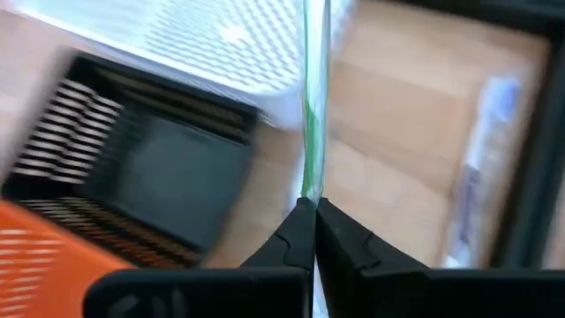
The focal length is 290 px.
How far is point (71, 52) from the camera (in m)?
0.194
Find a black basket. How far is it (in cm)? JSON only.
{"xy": [128, 171], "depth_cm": 22.6}
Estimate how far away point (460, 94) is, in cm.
20.1
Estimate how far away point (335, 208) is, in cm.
9.3
